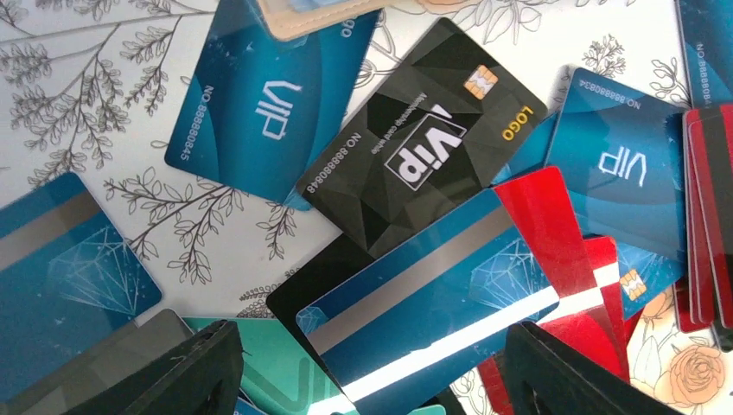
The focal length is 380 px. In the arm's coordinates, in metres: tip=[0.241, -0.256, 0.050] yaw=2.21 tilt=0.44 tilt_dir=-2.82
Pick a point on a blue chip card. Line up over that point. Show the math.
Blue chip card: pixel (268, 95)
Spot straight below the gripper: (359, 300)
Error right in the image ≈ -0.032 m
Error up in the image ≈ 0.073 m
Image right, in the arm's axes = (cos(yaw), sin(yaw)) = (cos(2.21), sin(2.21)) = (-0.597, 0.803)
Image up, in the arm's axes = (-sin(yaw), cos(yaw)) = (-0.803, -0.597)
Move = error right × image right + error up × image up = -0.032 × (-0.597, 0.803) + 0.073 × (-0.803, -0.597) = (-0.040, -0.069) m
New position = tip + move = (0.241, -0.256) + (-0.040, -0.069) = (0.201, -0.325) m
Distance to move = √((-0.040)² + (-0.069)²) = 0.080 m
Lined up to begin with (within 0.02 m)? 0.080 ≥ 0.02, so no
